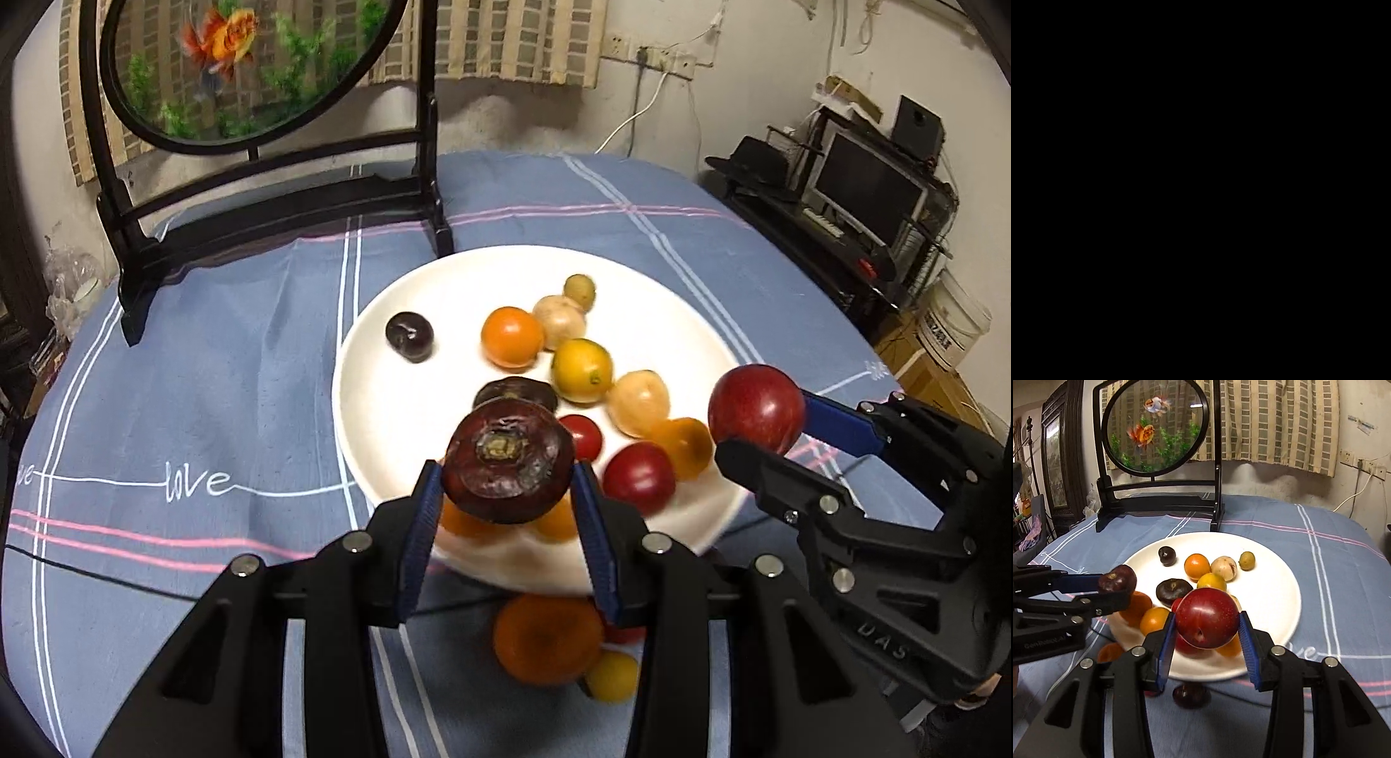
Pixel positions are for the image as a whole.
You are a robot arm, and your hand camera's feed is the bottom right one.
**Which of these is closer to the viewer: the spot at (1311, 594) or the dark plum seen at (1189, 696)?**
dark plum seen at (1189, 696)

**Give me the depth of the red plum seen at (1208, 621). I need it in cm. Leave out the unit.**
10.1

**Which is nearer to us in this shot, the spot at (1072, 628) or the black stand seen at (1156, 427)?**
spot at (1072, 628)

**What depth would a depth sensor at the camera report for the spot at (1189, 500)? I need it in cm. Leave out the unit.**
43.2

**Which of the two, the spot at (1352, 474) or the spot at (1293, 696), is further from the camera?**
spot at (1352, 474)

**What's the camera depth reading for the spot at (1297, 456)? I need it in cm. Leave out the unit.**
62.8

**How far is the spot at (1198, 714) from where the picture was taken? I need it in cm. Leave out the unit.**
13.3

